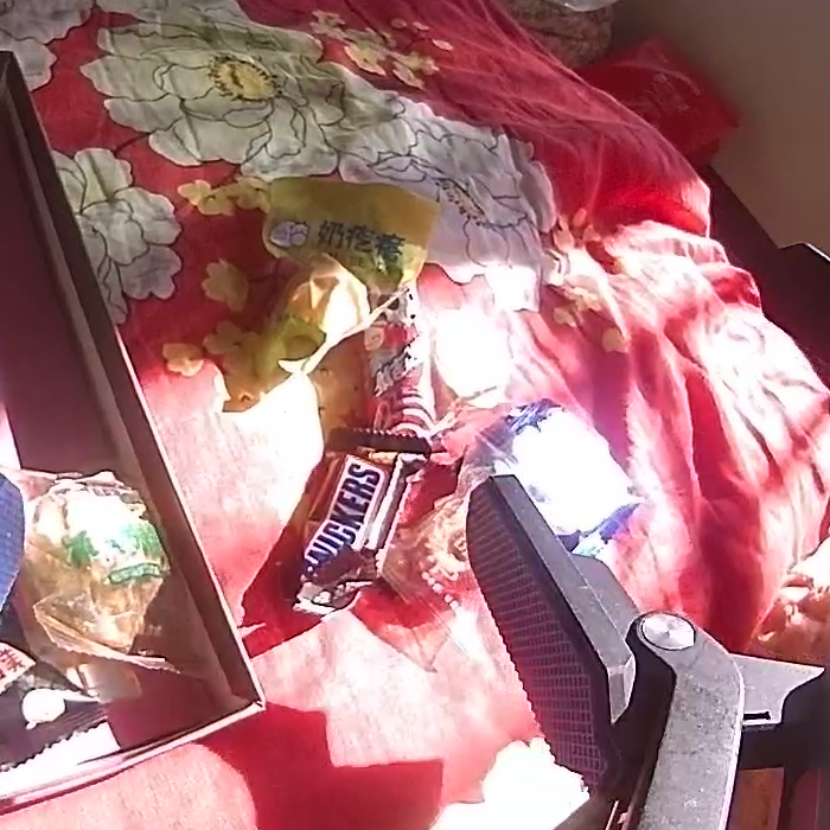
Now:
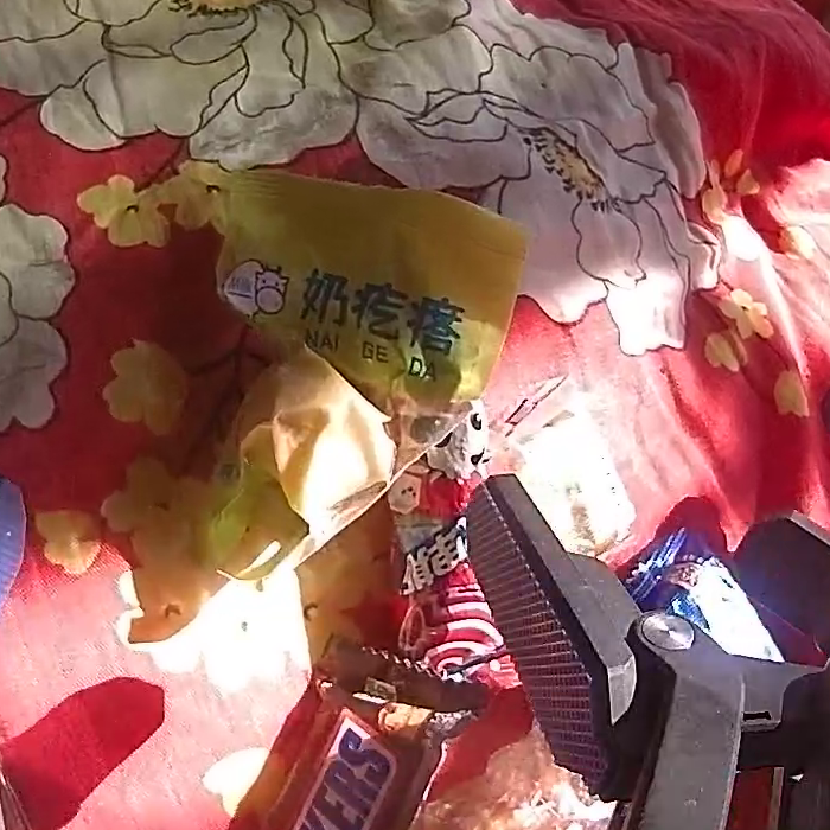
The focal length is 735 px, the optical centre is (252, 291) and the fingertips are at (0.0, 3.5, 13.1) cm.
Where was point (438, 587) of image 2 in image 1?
[395, 388]
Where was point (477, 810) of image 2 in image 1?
[430, 513]
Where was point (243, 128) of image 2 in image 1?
[272, 163]
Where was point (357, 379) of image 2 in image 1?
[350, 269]
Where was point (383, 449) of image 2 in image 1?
[364, 309]
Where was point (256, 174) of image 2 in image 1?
[287, 180]
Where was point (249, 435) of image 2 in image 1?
[294, 295]
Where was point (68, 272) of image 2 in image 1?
[176, 224]
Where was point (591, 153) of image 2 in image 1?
[477, 196]
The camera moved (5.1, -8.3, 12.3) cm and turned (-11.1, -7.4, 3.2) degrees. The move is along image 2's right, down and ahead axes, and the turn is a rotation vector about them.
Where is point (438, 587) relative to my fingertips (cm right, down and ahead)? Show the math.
In image 1: (395, 388)
Lens distortion: significant, but it mostly cancels in the depth
With the camera's turn undone = (395, 388) rotated by (11.1, 7.4, -3.2) degrees = (497, 235)
Parallax in y = 235 − 587 = -352 px
Pixels from centre = 235 − 291 = -56 px
Depth = (focal length × move down − pixels from centre × move ahead) ÷ parallax = (735 × (-8.3) − (-56) × 12.3) ÷ (-352) = (-6100.5 − (-688.8)) ÷ (-352) = -5411.7 ÷ (-352) = 15.4 cm
Right of the camera ≈ 4.2 cm
Down from the camera ≈ 6.8 cm
From the fingertips = (right, down, depth) − fingertips = (4.2, 6.8, 15.4) − (0.0, 3.5, 13.1) = (4.2, 3.3, 2.3) cm
Between the fingers? no
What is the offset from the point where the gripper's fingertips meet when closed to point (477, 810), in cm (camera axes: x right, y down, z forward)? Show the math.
In image 1: (430, 513)
Lens distortion: too large to triangulate
Estimated depth ≈ 12.1 cm
Right of the camera ≈ 4.7 cm
Down from the camera ≈ 10.9 cm
From the fingertips = (right, down, depth) − fingertips = (4.7, 10.9, 12.1) − (0.0, 3.5, 13.1) = (4.7, 7.4, -1.0) cm
Between the fingers? no
